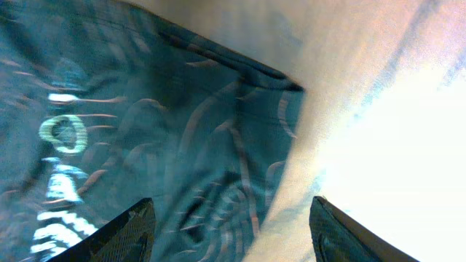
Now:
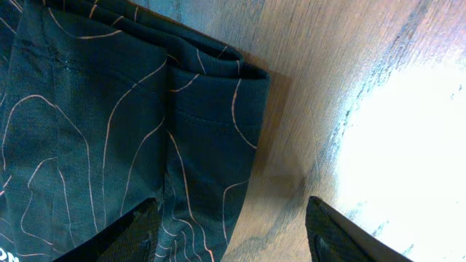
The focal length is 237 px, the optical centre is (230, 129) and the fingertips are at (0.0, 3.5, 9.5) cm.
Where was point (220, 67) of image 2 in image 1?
[273, 83]
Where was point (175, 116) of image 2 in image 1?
[239, 114]
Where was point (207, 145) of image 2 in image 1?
[261, 133]
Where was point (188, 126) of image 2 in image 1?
[248, 121]
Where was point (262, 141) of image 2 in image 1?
[298, 132]
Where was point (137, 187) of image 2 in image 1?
[205, 166]
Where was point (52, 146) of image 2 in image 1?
[148, 135]
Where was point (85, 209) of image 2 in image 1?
[160, 185]
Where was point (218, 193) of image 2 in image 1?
[264, 170]
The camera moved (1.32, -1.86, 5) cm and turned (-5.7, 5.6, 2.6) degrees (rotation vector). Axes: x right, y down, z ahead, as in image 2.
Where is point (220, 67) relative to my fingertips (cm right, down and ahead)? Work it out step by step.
Same point in image 1: (273, 83)
Lens distortion: small
With the camera's turn undone = (273, 83) rotated by (5.7, -5.6, -2.6) degrees = (247, 57)
Disparity in x = 247 - 220 = 27 px
Pixels from centre = 247 - 230 = 17 px
Depth = (focal length * move right - pixels from centre * move ahead) / disparity = (237 * 1.32 - 17 * 5) / 27 = (312.84 - 85) / 27 = 227.84 / 27 = 8.4 cm
Right of the camera = (x - centre x) * depth / focal length = (220 - 230) * 8.4 / 237 = -0.4 cm
Down from the camera = (y - centre y) * depth / focal length = (67 - 129) * 8.4 / 237 = -2.2 cm
From the fingertips = (right, down, depth) - fingertips = (-0.4, -2.2, 8.4) - (0.0, 3.5, 9.5) = (-0.4, -5.7, -1.1) cm
Between the fingers? no
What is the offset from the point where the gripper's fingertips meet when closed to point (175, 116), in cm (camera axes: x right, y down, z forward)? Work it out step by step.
Same point in image 1: (239, 114)
Lens distortion: small
With the camera's turn undone = (239, 114) rotated by (5.7, -5.6, -2.6) degrees = (215, 90)
Disparity in x = 215 - 175 = 40 px
Pixels from centre = 215 - 230 = -15 px
Depth = (focal length * move right - pixels from centre * move ahead) / disparity = (237 * 1.32 - (-15) * 5) / 40 = (312.84 - (-75)) / 40 = 387.84 / 40 = 9.7 cm
Right of the camera = (x - centre x) * depth / focal length = (175 - 230) * 9.7 / 237 = -2.3 cm
Down from the camera = (y - centre y) * depth / focal length = (116 - 129) * 9.7 / 237 = -0.5 cm
From the fingertips = (right, down, depth) - fingertips = (-2.3, -0.5, 9.7) - (0.0, 3.5, 9.5) = (-2.3, -4.0, 0.2) cm
Between the fingers? no
